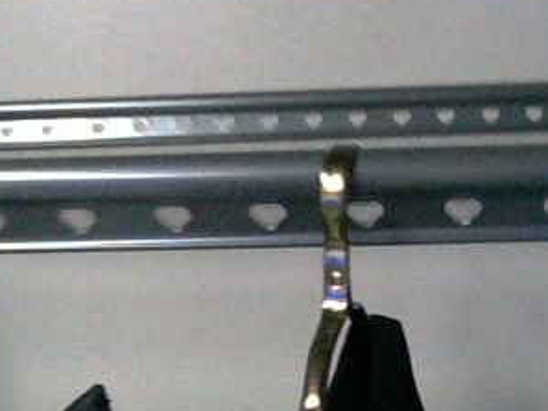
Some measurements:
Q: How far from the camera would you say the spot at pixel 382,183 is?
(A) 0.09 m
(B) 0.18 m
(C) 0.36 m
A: (C)
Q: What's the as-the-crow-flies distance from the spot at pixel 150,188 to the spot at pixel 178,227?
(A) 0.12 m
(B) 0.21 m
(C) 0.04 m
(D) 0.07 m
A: (C)
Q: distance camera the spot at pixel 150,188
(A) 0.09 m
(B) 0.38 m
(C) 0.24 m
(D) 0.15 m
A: (B)
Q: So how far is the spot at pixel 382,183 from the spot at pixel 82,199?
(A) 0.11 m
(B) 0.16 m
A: (B)
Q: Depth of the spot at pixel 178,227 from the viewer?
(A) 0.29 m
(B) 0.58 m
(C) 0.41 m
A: (C)
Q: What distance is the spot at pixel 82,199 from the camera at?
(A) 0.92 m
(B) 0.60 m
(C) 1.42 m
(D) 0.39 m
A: (D)
